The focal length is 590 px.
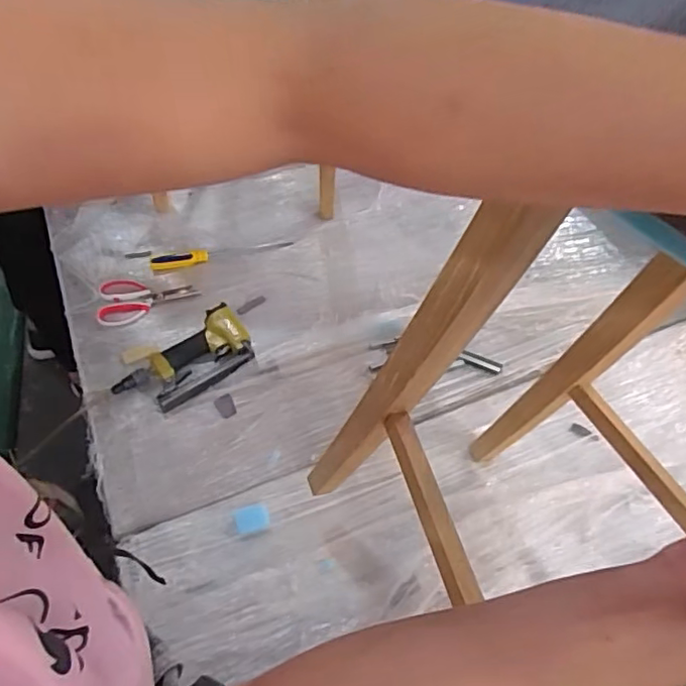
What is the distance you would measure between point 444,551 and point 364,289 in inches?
26.71

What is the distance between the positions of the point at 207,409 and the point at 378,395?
1.455 feet

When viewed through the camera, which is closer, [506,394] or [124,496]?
[124,496]

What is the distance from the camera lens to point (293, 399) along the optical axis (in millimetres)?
997

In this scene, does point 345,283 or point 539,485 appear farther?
point 345,283

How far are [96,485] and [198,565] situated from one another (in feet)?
0.713

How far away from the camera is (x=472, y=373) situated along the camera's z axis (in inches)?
41.03

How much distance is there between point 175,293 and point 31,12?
96.1 centimetres

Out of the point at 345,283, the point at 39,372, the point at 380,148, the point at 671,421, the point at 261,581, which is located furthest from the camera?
the point at 39,372

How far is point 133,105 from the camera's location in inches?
8.29

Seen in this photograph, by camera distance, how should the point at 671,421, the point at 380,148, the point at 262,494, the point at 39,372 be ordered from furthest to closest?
the point at 39,372 > the point at 671,421 > the point at 262,494 > the point at 380,148

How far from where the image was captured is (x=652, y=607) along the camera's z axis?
280 millimetres

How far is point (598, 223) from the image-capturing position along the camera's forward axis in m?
1.297

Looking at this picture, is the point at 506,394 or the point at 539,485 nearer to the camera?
the point at 539,485

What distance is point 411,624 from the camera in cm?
32.6

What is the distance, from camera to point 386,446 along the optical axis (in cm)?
94.0

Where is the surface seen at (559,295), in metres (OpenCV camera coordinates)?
(0.421, -0.093, 1.147)

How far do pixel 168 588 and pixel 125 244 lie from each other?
27.57 inches

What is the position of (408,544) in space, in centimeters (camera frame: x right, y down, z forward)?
(9.2, 28.5, 83.7)

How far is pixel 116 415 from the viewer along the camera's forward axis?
37.93 inches

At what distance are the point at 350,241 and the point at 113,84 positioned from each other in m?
1.063

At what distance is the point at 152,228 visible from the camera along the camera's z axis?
1.244m

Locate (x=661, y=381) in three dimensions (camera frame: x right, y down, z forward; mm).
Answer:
(561, 68, 1040)
